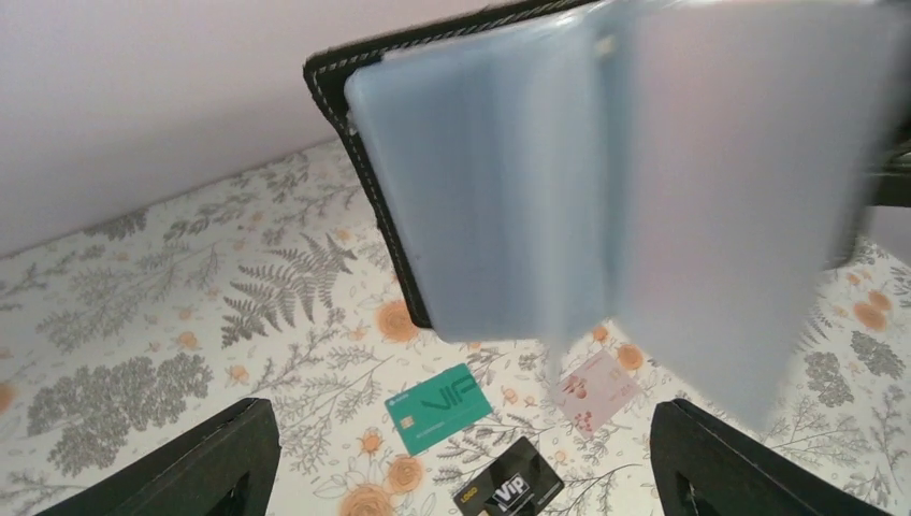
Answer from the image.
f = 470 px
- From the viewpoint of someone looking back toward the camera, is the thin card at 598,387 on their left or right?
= left
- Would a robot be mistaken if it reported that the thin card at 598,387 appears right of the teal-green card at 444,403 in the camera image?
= no
